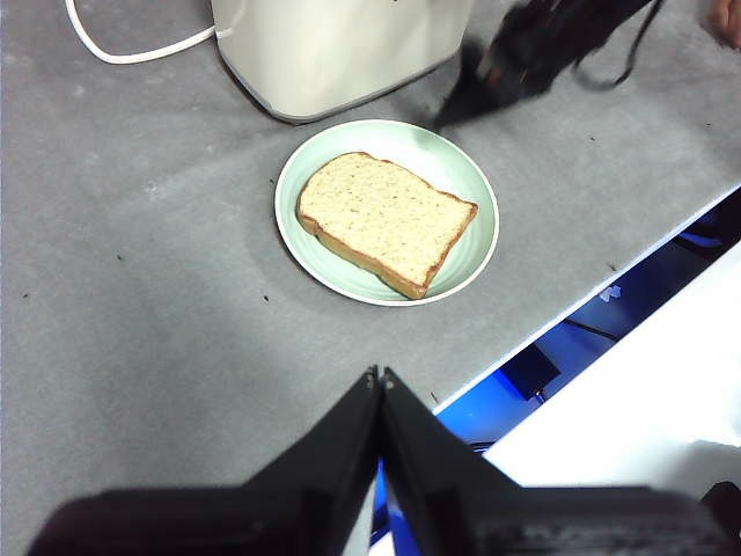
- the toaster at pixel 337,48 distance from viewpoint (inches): 18
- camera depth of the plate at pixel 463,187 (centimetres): 50
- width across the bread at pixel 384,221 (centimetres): 14
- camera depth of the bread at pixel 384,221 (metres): 0.46
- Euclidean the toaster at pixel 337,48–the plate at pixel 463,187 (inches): 7
